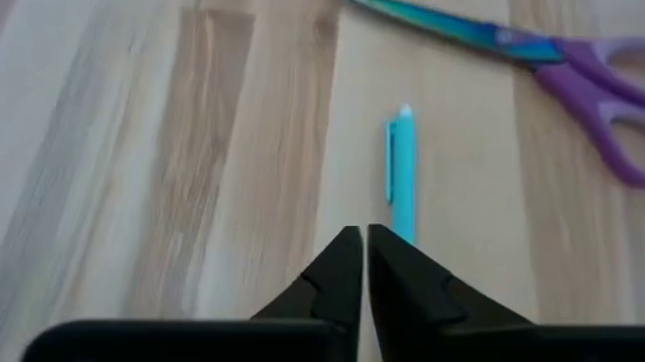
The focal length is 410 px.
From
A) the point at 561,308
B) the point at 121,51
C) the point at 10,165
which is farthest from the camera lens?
the point at 121,51

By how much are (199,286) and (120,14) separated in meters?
0.150

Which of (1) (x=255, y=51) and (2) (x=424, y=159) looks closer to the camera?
(2) (x=424, y=159)

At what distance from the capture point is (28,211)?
17.6 cm

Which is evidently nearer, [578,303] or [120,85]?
[578,303]

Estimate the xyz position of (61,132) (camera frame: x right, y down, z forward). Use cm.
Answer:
(-12.2, -2.2, 18.9)

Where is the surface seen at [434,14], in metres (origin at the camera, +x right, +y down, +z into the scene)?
(0.056, -0.084, 0.201)

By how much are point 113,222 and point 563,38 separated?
225mm

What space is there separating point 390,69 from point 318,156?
5.9 cm

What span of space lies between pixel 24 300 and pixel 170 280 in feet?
0.193

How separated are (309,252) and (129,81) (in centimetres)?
12.2

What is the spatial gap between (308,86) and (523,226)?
4.56 inches

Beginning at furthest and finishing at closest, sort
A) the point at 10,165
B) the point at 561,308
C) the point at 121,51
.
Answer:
1. the point at 121,51
2. the point at 10,165
3. the point at 561,308

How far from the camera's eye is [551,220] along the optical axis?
0.172m

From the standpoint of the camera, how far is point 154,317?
161mm

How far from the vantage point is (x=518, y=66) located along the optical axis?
0.197m

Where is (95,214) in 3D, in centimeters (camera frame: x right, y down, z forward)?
(-9.8, 1.4, 17.6)

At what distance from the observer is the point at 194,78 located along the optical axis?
7.80 inches

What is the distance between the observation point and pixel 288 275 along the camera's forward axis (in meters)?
0.166

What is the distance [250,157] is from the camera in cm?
18.3

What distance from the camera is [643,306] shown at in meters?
0.159

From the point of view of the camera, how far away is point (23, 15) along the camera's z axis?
0.697 ft

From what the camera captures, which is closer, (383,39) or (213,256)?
(213,256)
